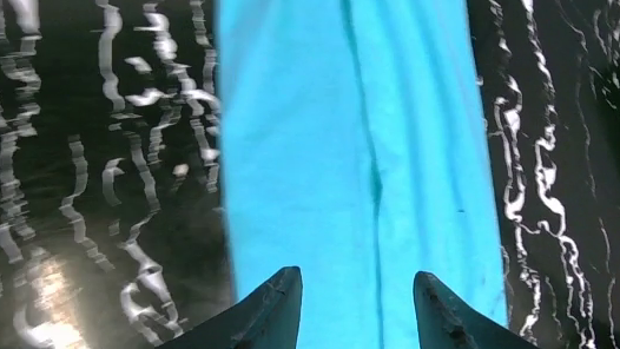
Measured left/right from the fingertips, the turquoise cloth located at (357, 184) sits 0.003 m to the left.
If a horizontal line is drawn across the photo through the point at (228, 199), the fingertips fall below it.
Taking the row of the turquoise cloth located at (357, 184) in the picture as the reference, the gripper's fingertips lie below it.
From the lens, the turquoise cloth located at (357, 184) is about 0.327 m away.
